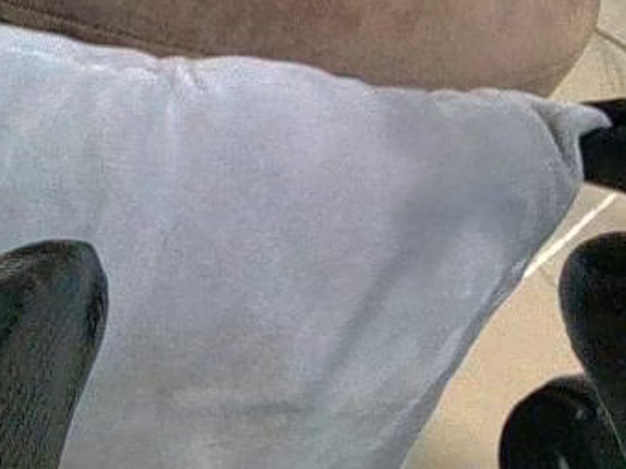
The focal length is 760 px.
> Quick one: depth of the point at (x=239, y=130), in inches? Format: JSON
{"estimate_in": 8.9}
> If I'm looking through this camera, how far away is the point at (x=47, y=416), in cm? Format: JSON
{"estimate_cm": 8.3}
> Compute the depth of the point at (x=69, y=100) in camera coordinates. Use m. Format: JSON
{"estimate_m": 0.205}
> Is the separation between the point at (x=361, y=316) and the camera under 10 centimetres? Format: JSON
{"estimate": false}
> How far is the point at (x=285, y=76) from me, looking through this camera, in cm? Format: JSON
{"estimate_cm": 24.1}
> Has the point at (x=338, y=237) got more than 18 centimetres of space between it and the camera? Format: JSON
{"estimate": true}
